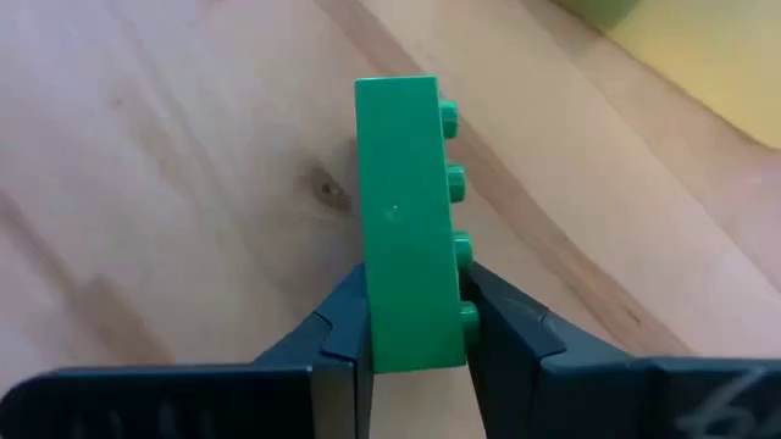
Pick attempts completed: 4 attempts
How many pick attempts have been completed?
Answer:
4 attempts
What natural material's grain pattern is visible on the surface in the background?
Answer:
Wood
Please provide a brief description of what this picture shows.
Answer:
A green toy brick with four visible studs is positioned between two dark gripper fingers above a light wooden surface, with part of a yellow object in the upper right corner.
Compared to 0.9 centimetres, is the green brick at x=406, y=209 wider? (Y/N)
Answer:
Y.
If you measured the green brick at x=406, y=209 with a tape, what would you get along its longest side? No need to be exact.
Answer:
6 centimetres.
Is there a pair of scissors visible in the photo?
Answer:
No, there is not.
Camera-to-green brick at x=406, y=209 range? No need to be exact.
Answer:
9 centimetres.
